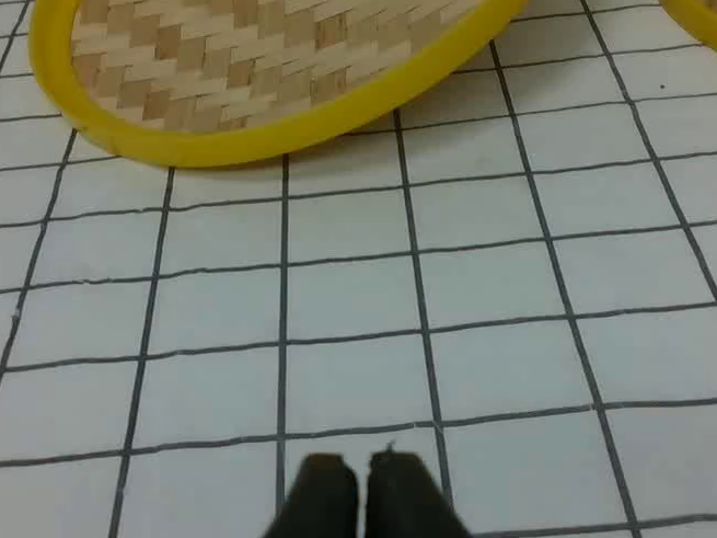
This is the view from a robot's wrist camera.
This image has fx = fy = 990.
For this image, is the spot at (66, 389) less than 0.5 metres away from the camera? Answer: yep
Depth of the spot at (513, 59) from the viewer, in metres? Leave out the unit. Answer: 0.450
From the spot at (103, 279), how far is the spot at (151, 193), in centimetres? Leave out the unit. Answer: 5.2
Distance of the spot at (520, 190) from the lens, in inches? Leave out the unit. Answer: 15.0
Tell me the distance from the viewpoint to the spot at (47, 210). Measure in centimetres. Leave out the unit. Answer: 40.0
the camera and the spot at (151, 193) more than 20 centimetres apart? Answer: yep
